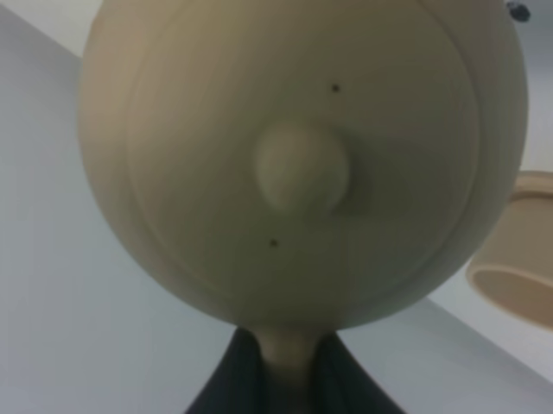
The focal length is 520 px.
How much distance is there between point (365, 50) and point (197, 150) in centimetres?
3.2

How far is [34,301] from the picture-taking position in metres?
0.416

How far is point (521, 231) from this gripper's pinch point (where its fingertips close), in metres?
0.161

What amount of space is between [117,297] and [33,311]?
0.205ft

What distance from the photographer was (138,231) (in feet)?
0.325

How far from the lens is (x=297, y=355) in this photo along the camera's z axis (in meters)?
0.103

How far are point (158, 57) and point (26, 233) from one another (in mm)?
386

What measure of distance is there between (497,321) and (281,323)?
370 mm

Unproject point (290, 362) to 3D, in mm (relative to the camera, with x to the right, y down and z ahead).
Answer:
(2, 30, 103)

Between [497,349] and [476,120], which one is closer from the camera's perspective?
[476,120]

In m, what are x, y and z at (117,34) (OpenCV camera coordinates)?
(-0.027, -0.030, 0.089)

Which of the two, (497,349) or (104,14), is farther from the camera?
(497,349)

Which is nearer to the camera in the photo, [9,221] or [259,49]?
[259,49]

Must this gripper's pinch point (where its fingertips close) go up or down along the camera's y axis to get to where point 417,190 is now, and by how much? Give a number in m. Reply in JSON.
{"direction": "up", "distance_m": 0.034}

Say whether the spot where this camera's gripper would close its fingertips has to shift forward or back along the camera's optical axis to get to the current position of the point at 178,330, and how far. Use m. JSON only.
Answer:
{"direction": "forward", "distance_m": 0.319}

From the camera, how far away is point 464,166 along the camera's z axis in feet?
0.309

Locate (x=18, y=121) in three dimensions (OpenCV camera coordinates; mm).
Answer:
(-218, -74, 439)

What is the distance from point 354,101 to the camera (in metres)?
0.087

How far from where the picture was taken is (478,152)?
0.094m

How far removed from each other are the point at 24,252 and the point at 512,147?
1.343ft

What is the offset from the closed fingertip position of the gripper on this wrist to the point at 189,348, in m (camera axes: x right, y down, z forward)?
(-0.080, 0.087, 0.319)

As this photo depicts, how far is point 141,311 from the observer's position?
0.437 m

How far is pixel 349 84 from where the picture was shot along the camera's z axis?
0.087 meters

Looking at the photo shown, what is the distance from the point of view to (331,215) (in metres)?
0.094
